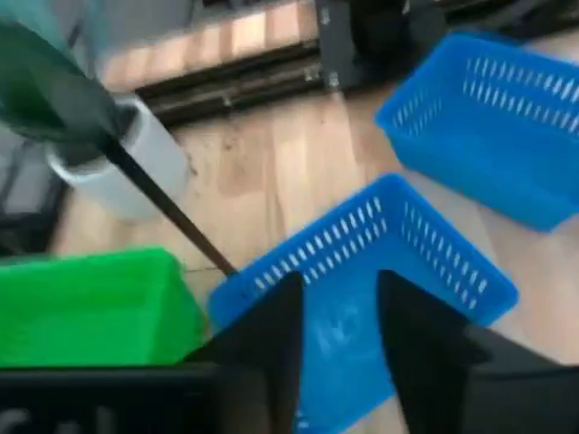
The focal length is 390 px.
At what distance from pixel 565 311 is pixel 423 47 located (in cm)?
26.7

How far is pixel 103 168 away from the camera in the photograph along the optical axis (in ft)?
1.16

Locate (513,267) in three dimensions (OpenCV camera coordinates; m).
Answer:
(0.155, 0.035, 0.264)

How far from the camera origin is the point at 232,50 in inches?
20.23

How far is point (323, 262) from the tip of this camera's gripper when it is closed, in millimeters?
189

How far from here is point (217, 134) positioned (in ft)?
1.44

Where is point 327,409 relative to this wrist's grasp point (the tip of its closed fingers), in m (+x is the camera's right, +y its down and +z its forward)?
(0.011, 0.107, 0.145)

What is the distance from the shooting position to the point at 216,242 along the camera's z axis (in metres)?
0.36

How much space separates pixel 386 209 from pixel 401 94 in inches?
3.74

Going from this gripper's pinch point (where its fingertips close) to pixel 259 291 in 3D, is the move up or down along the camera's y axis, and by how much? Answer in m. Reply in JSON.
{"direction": "down", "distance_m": 0.033}

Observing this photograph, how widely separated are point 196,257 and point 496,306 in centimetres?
24.8

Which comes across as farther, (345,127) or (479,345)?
(345,127)

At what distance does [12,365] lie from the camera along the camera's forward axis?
0.870 ft

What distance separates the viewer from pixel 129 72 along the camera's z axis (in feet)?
1.87

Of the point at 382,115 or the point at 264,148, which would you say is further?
the point at 264,148

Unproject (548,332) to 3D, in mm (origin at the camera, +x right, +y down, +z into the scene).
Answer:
(162, 72, 237)

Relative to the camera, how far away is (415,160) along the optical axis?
0.31m

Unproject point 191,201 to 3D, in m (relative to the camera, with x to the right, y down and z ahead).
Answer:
(-0.099, -0.015, 0.398)

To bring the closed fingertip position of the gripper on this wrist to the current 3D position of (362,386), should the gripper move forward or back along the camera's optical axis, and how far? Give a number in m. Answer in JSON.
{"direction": "forward", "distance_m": 0.146}

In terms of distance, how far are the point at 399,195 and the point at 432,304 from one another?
201 millimetres

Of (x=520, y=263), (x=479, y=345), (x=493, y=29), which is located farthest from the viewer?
(x=493, y=29)

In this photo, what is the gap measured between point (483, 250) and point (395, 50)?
0.22 m

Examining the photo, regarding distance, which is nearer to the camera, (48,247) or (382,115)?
(382,115)

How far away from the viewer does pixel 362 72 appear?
389 millimetres

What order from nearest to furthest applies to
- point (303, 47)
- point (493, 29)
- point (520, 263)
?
1. point (520, 263)
2. point (493, 29)
3. point (303, 47)

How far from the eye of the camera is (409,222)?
0.28 m

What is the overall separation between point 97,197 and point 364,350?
280 millimetres
